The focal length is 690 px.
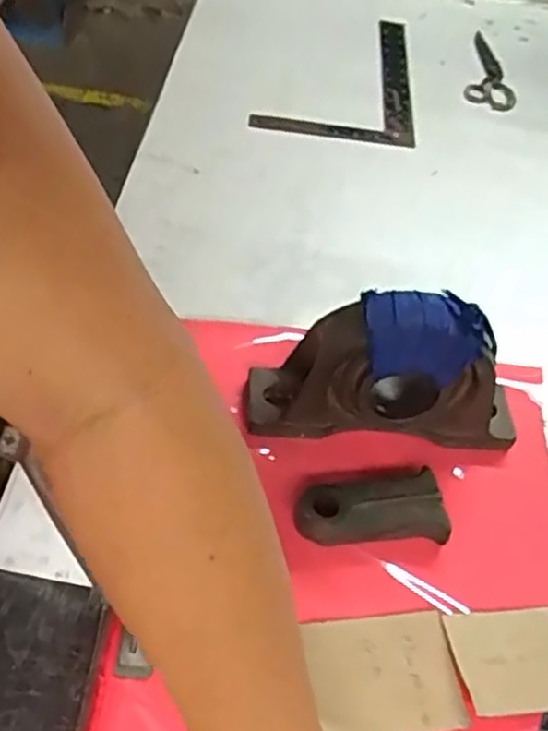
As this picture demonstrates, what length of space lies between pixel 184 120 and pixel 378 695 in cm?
103.8

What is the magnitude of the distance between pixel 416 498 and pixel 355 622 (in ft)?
0.33

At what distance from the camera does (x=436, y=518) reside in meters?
0.51

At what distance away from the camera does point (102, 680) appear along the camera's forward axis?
42.4 cm

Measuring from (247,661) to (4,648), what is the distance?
0.839ft

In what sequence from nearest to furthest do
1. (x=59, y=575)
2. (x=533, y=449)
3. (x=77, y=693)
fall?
1. (x=77, y=693)
2. (x=59, y=575)
3. (x=533, y=449)

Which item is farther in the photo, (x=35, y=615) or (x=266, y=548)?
(x=35, y=615)

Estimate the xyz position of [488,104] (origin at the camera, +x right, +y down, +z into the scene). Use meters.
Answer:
(0.287, -0.349, 0.994)

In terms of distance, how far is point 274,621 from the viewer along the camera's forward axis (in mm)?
284

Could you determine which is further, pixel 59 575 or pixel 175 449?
pixel 59 575

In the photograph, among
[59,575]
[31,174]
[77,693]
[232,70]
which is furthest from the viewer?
[232,70]

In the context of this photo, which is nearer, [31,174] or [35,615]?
[31,174]

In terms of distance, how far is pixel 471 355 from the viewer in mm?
499

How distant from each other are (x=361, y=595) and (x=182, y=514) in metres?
0.27

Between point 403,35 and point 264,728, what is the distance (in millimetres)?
1021

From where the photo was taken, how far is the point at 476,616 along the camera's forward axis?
48.3 cm

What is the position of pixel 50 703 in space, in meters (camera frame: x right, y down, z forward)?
(-0.148, 0.224, 0.429)

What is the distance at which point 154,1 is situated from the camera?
256.9 cm

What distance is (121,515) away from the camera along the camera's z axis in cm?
25.8

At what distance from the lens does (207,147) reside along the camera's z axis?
1.20m

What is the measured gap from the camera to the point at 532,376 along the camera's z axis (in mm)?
671

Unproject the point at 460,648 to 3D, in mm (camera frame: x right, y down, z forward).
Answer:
(127, 193, 467)

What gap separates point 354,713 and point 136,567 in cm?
24.1
